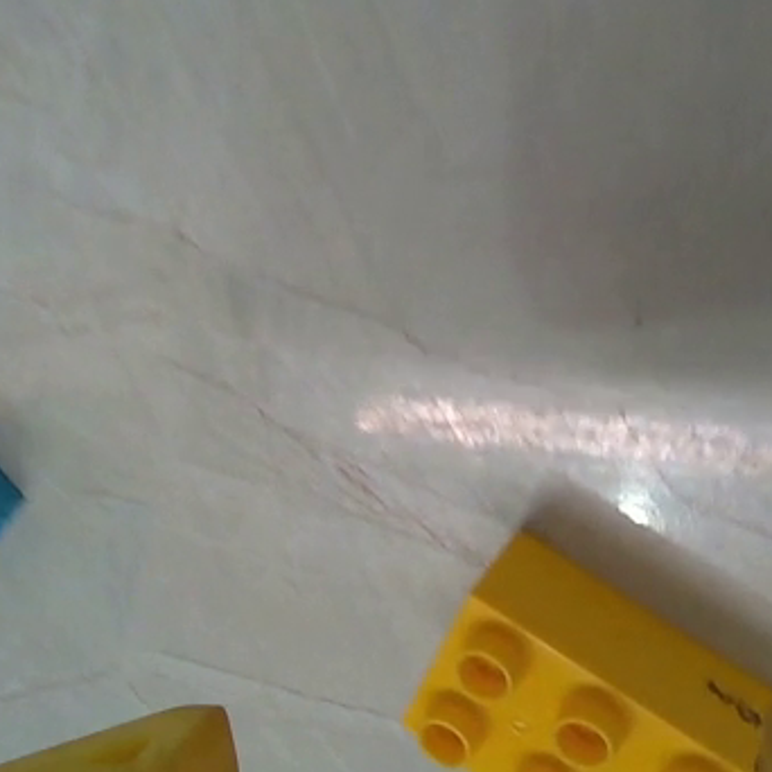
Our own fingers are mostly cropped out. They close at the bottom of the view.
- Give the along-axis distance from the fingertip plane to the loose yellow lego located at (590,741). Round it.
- 1 inch
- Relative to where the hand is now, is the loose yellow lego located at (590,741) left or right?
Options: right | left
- right
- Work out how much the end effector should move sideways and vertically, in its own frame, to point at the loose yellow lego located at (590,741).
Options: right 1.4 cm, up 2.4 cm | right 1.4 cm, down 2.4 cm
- right 1.4 cm, down 2.4 cm
